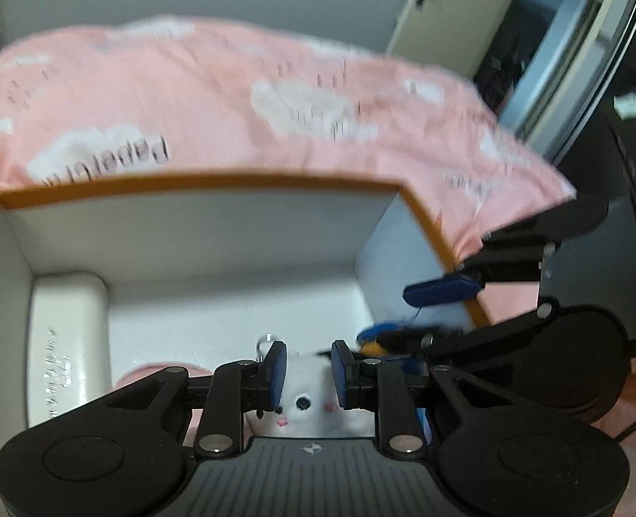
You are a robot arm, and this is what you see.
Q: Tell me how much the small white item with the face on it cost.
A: I can't tell its price from the photo.
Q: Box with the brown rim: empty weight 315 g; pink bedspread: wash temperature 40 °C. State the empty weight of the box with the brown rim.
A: The box with the brown rim weighs 315 g when empty.
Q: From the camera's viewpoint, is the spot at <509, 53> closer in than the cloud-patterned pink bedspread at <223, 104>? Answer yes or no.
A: No
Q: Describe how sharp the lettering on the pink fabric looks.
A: The lettering looks soft and slightly blurry.
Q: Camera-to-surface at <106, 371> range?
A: 7.1 inches.
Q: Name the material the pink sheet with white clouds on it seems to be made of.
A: Soft woven fabric
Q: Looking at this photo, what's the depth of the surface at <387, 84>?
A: Maybe 31.3 inches.
